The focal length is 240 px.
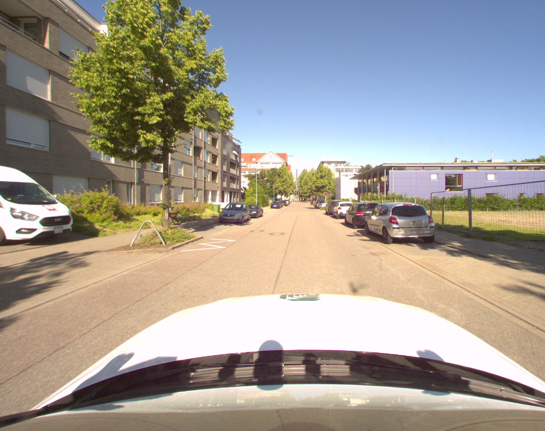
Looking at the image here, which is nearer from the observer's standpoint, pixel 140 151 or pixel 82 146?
pixel 140 151

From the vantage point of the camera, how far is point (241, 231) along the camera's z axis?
13.3 meters

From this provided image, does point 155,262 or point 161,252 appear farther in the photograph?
point 161,252

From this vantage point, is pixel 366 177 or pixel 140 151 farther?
pixel 366 177

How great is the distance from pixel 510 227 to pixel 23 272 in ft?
57.7

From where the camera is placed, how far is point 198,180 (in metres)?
34.8

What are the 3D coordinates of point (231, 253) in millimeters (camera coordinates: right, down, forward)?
(-1231, 1138, 7829)

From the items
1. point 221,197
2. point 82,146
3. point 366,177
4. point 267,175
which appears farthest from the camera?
point 267,175

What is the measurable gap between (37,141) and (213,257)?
1433 cm

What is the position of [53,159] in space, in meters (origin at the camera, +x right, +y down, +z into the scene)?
(-12.56, -3.23, 15.37)

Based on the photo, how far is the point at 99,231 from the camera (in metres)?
11.7

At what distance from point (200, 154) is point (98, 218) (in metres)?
24.1

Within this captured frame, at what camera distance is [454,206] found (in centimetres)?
2661

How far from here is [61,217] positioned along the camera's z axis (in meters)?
9.43

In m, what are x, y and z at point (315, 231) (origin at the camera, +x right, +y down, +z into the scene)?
(2.27, 0.80, 12.42)

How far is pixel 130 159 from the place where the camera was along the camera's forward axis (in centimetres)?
924

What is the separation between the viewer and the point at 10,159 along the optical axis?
43.6 ft

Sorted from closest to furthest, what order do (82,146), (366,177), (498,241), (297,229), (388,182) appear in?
(498,241) < (297,229) < (82,146) < (388,182) < (366,177)

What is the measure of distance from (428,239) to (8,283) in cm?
1100

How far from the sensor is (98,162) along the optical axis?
60.3 feet

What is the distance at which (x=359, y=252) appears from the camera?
7302 millimetres

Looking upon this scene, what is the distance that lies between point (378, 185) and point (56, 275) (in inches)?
1669

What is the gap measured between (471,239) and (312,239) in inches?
239
